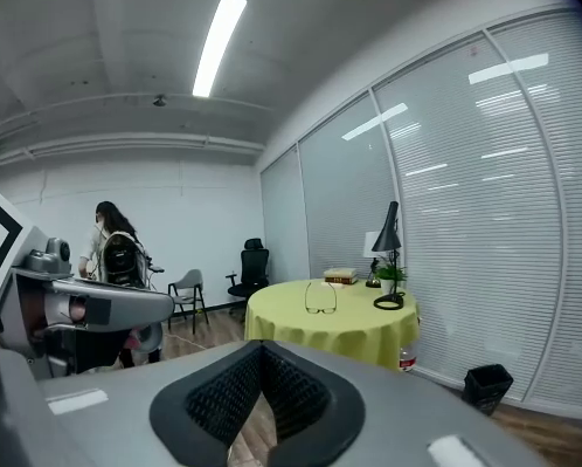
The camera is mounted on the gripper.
### Camera-to-point at x=341, y=94 range? (Unit: metres) Use a full sentence.
The estimated depth of the point at x=341, y=94 from the camera is 1.60 meters.

### From this vantage point, how far off is the backpack at x=119, y=259? (Unit: metres) Use a full sentence.
From where the picture was taken, the backpack at x=119, y=259 is about 0.91 meters away.

### closest to cam between the point at x=316, y=334 and the point at x=320, y=277? Use a full sentence.
Looking at the point at x=316, y=334 and the point at x=320, y=277, what sits nearer the lens is the point at x=316, y=334.

